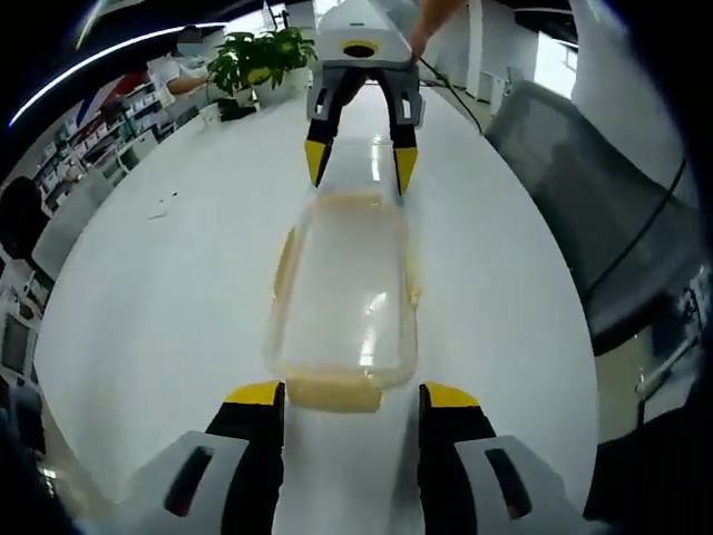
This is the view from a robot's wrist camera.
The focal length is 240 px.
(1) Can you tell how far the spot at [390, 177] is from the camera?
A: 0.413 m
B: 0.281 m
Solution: B
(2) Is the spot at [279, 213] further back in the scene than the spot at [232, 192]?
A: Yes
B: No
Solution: B
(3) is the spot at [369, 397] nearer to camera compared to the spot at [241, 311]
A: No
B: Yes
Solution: B
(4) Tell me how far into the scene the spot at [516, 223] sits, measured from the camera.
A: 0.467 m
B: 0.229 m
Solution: B
